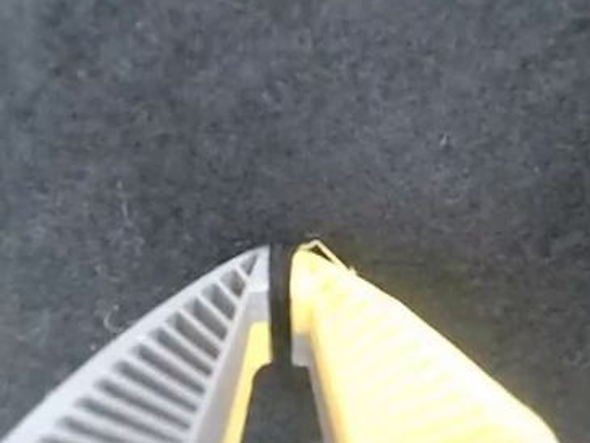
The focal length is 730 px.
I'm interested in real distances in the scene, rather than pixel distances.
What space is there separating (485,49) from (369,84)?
0.016 meters

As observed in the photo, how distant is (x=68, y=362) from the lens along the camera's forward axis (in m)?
0.124

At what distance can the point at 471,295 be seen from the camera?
11.7 centimetres

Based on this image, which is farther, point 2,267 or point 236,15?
point 2,267

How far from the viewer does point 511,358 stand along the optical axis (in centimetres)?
12.3

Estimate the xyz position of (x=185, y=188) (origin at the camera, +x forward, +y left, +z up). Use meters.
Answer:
(0.108, 0.016, 0.005)

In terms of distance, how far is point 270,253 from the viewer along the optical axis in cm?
11.3

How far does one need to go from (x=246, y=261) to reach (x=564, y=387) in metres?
0.059

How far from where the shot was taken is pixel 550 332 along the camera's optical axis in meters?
0.120

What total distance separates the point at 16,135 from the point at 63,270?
0.075 ft

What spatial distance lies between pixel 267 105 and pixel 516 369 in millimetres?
62

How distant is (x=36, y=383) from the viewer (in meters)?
0.126

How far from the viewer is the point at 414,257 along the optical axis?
0.372 ft

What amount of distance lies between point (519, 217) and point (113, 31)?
0.064 metres

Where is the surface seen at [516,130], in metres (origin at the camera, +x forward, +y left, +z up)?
(0.102, -0.031, 0.013)

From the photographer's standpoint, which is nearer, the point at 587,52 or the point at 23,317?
the point at 587,52

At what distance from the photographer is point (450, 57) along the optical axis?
0.097 meters

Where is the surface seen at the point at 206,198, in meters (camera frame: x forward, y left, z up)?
(0.108, 0.013, 0.003)

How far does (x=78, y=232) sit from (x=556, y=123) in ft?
0.234

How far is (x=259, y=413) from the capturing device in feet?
0.423

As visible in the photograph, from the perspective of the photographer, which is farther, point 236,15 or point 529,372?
point 529,372
